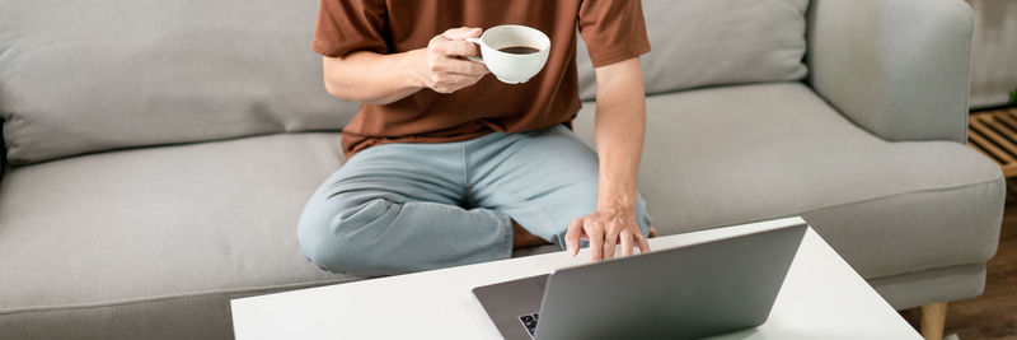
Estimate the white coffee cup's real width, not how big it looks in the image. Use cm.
12
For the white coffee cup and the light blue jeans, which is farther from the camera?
light blue jeans
